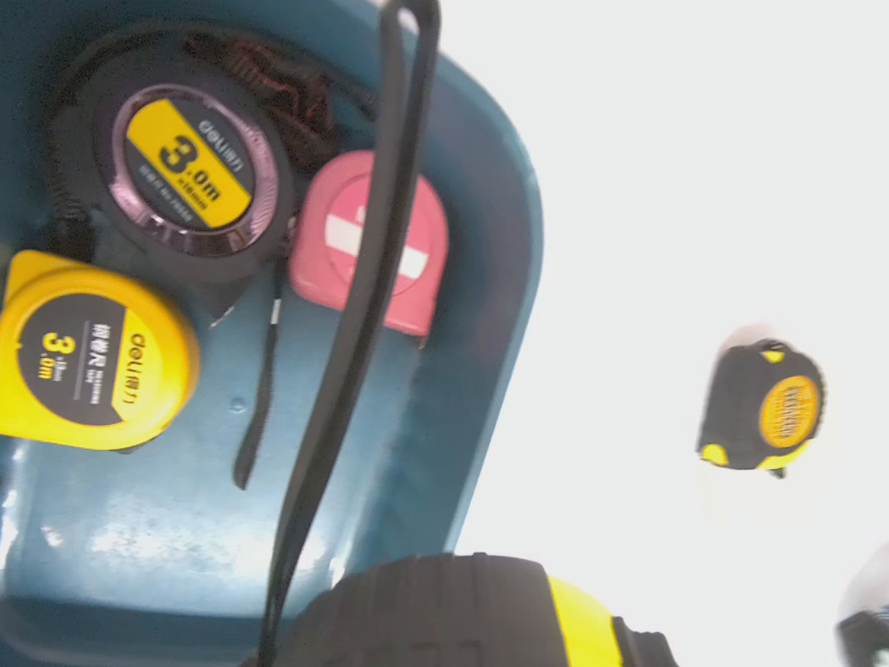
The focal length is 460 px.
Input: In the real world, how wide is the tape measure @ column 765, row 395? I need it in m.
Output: ~0.074 m
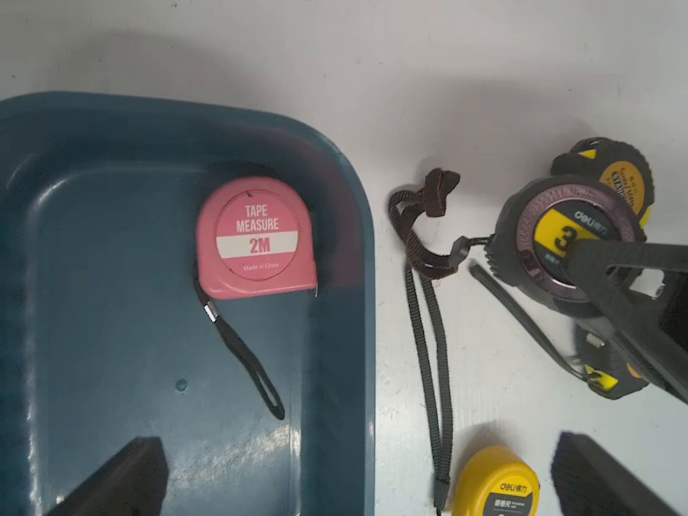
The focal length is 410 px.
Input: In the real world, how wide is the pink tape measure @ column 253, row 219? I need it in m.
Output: ~0.059 m
